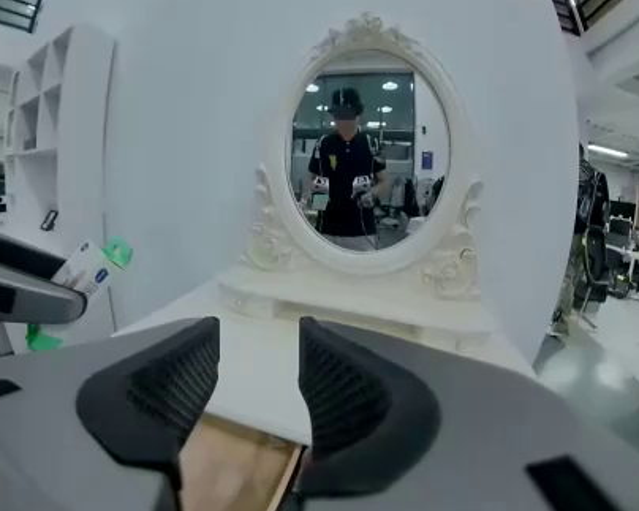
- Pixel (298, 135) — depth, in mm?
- approximately 654 mm
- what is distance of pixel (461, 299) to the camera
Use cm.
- approximately 66.3 cm
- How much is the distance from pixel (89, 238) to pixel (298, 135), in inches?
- approximately 45.4 in
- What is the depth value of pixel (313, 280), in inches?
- approximately 28.3 in
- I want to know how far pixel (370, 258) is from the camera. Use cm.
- approximately 68.9 cm
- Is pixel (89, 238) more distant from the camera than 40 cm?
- yes
